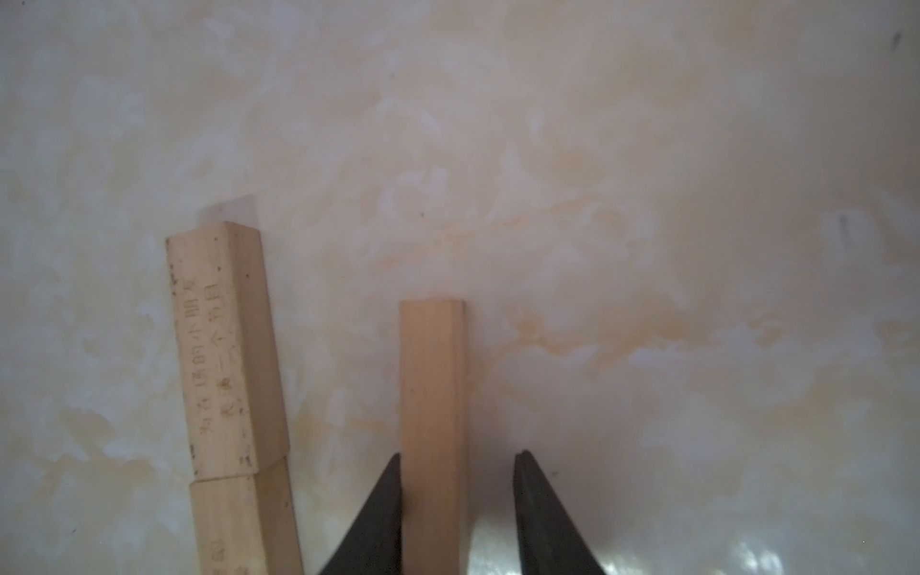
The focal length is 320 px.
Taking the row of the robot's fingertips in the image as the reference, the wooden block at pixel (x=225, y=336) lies above it.
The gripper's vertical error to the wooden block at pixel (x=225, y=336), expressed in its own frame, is 2.8 cm up.
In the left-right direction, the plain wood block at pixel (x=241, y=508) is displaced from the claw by 6.8 cm to the left.
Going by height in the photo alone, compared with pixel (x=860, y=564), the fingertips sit higher.
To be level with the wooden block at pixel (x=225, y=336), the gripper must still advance 2.3 cm.
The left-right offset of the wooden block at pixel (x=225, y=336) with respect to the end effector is 7.5 cm to the left.
